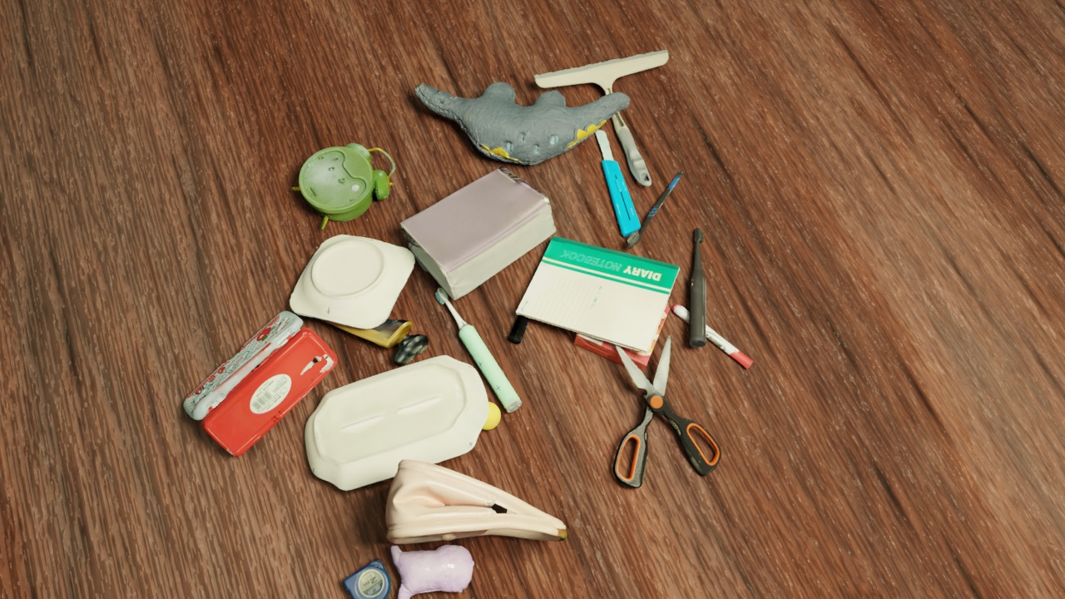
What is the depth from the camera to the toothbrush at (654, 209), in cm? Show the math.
Edge pixels: (683, 173), (627, 247)
Actual size parallel to the image plane ≈ 15.1 cm
Apparent size = √((683 − 627)² + (247 − 173)²) = 93 px
Focal length ≈ 760 px
Distance = focal length × actual size / apparent size = 760 × 15.1 / 93 = 123.4 cm
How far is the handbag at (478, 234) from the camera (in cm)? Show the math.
Edge pixels: (422, 267), (537, 191)
Actual size parallel to the image plane ≈ 21.4 cm
Apparent size = √((537 − 422)² + (267 − 191)²) = 138 px
Distance = focal length × actual size / apparent size = 760 × 21.4 / 138 = 117.9 cm
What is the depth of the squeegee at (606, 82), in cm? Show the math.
Edge pixels: (645, 53), (645, 187)
Actual size parallel to the image plane ≈ 22.8 cm
Apparent size = 187 − 53 = 134 px
Distance = focal length × actual size / apparent size = 760 × 22.8 / 134 = 129.3 cm
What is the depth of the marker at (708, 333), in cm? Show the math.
Edge pixels: (673, 306), (751, 366)
Actual size parallel to the image plane ≈ 15.1 cm
Apparent size = √((751 − 673)² + (366 − 306)²) = 98 px
Distance = focal length × actual size / apparent size = 760 × 15.1 / 98 = 117.1 cm
